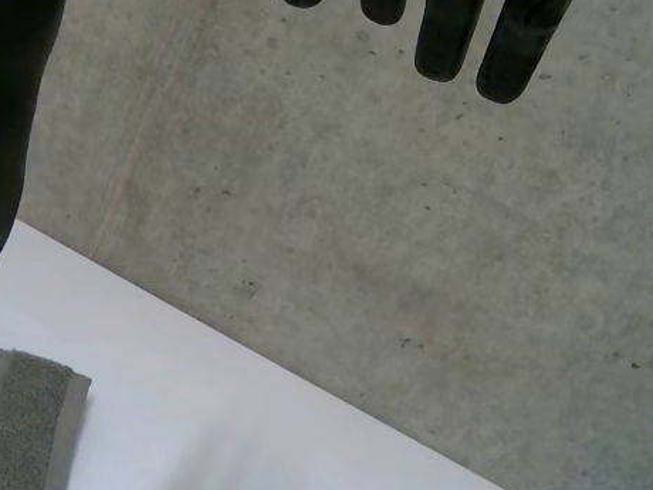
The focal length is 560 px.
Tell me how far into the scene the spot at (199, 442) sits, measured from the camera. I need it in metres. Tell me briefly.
Its depth is about 0.506 meters.
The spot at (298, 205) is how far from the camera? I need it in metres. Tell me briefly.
0.679 meters or so.
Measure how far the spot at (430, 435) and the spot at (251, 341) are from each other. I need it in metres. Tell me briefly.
Around 0.250 meters.
